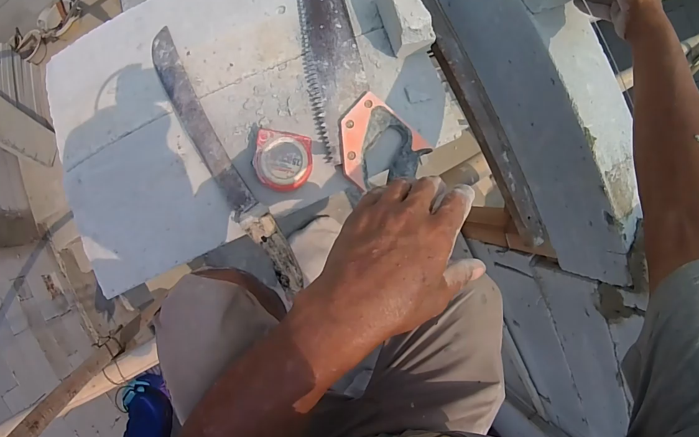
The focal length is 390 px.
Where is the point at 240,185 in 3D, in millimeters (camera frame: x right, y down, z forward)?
(-141, -40, 479)

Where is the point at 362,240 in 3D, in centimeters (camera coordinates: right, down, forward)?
(0.8, 1.4, 24.7)

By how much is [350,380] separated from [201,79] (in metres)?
0.591

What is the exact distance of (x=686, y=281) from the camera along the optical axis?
17.8 cm

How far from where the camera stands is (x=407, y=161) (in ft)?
1.646

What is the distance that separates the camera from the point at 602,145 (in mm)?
402

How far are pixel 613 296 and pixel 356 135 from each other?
18.24 inches

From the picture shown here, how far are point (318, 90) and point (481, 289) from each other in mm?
370

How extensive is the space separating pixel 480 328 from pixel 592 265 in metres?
0.205

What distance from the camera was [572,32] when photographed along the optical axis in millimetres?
389

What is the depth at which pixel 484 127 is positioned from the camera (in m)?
0.586

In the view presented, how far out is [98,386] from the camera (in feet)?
2.324

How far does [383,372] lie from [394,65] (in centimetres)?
43.9

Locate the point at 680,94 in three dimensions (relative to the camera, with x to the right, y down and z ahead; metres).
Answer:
(0.270, -0.098, 0.216)

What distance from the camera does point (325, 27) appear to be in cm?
49.0

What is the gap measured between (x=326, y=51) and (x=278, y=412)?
17.43 inches

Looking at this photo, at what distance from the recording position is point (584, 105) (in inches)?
15.59

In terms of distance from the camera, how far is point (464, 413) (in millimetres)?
436
